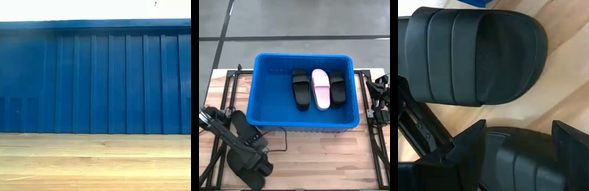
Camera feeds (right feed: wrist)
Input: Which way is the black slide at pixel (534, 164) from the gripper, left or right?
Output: Right.
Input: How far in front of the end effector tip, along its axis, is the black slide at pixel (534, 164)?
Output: 3.1 cm.
